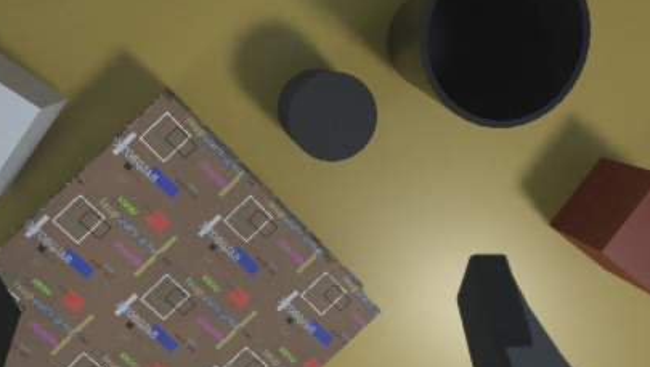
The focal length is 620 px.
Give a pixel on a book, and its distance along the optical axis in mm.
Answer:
[138,340], 282 mm

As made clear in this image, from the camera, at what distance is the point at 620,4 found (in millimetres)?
330

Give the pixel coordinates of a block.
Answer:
(637, 226)

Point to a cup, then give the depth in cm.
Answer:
(495, 36), 30.0 cm

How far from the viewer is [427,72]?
0.778 ft

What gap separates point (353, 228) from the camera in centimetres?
32.7

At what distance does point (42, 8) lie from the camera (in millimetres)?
276

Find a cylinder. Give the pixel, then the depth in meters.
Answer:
(328, 114), 0.271 meters

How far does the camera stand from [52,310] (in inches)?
10.70

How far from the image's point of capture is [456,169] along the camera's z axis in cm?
33.2

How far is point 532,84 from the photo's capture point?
26.7cm
